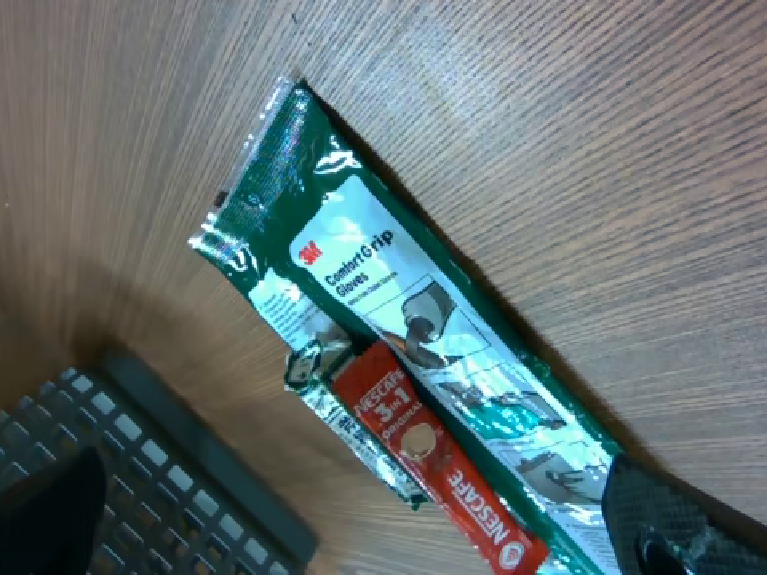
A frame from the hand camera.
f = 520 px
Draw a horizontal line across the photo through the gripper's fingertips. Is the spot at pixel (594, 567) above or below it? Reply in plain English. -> The spot at pixel (594, 567) appears below the gripper's fingertips in the photo.
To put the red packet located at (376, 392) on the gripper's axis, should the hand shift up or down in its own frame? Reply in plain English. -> To aim directly at the red packet located at (376, 392), the end effector must shift, in its own frame, down.
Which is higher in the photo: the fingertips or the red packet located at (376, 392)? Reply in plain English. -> In the photo, the red packet located at (376, 392) appears higher than the fingertips.
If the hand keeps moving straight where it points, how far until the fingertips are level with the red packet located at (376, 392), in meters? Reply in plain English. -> In the pointing direction, the distance still to close between the jaws and the red packet located at (376, 392) is 0.128 m.
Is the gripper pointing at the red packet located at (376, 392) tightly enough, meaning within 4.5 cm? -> no
